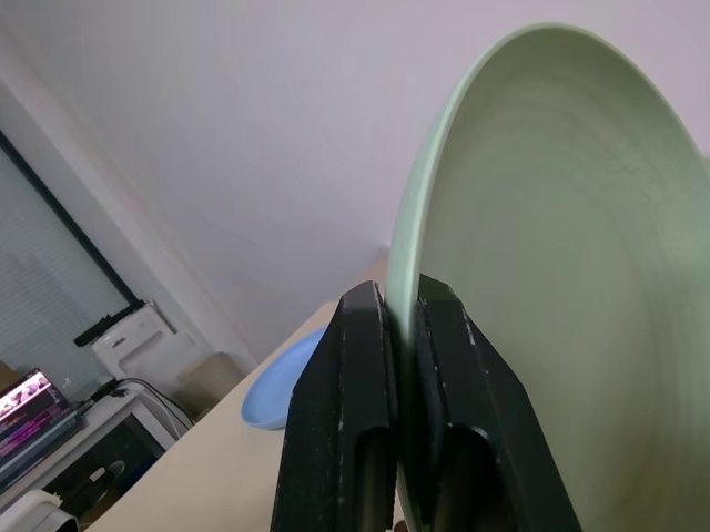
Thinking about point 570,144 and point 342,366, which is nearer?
point 342,366

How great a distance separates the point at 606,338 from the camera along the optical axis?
165 mm

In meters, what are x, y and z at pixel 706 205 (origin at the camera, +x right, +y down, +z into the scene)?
(0.144, -0.025, 0.174)

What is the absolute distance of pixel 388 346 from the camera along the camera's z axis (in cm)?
7.1

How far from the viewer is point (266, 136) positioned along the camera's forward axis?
2.936 ft

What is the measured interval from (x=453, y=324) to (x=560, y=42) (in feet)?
0.352

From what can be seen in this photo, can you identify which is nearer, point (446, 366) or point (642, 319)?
point (446, 366)

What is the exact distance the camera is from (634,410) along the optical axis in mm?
161

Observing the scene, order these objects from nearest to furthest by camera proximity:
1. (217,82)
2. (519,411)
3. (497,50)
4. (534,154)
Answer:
1. (519,411)
2. (497,50)
3. (534,154)
4. (217,82)

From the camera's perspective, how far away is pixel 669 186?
0.572ft

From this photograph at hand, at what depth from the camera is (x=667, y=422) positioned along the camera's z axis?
161 millimetres

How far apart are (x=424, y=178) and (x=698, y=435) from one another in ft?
0.512

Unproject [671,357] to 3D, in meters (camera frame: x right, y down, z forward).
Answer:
(0.128, 0.036, 0.171)

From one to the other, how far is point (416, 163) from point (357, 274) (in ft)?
2.942

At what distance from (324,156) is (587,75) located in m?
0.723

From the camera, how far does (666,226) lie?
177 millimetres

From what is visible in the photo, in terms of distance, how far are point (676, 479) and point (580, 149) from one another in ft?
0.395

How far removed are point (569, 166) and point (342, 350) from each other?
130 millimetres

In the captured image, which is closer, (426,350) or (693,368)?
(426,350)

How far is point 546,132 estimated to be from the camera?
0.147 metres

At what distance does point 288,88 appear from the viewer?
2.630ft

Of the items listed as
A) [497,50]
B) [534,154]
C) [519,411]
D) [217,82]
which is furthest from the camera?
[217,82]

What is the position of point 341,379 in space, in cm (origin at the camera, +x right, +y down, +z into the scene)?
(-0.1, 1.7, 6.5)
